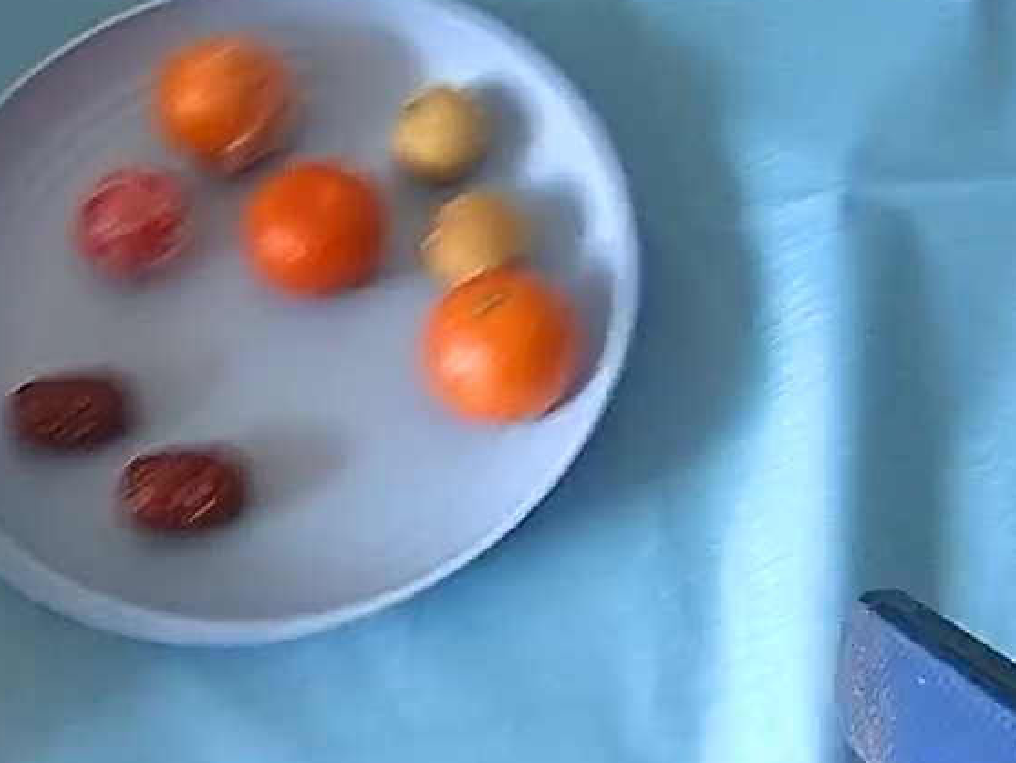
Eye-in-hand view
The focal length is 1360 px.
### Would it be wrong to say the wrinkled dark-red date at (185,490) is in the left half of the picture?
no

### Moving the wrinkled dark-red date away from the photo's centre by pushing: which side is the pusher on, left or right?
right

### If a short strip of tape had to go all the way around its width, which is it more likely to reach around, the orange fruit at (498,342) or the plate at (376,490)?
the orange fruit

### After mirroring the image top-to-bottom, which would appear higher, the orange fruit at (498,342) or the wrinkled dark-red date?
the wrinkled dark-red date

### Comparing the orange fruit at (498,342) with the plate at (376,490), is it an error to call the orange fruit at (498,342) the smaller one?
no

